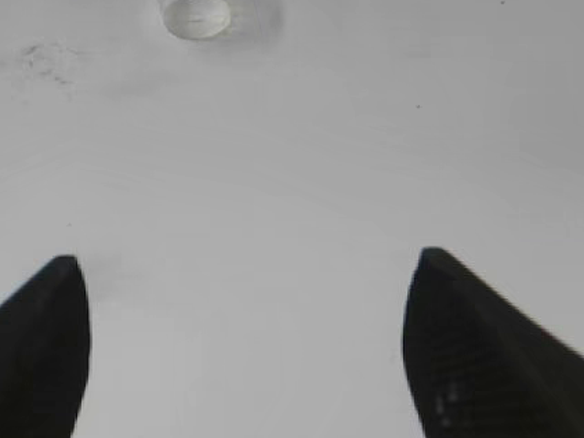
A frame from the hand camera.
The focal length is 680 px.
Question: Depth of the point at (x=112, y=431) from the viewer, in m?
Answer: Around 0.327 metres

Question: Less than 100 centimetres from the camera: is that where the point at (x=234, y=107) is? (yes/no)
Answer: Yes

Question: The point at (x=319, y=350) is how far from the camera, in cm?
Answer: Around 35.0 centimetres

